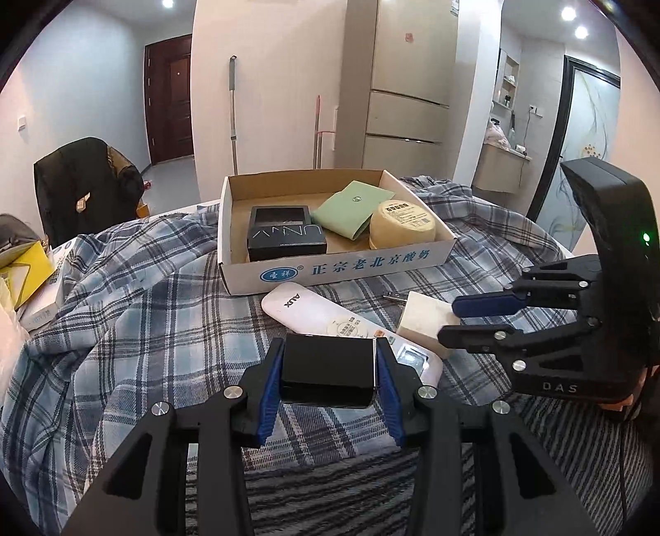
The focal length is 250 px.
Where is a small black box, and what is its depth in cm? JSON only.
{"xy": [278, 231], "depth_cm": 22.3}
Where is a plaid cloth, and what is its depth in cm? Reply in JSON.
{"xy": [147, 326], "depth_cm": 17.2}
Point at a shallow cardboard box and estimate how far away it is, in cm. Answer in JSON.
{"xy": [349, 259], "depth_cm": 21.8}
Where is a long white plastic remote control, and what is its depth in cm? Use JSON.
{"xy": [292, 304], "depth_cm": 19.2}
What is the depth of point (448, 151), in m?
1.51
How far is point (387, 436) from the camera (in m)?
0.13
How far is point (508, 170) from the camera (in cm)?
162.5
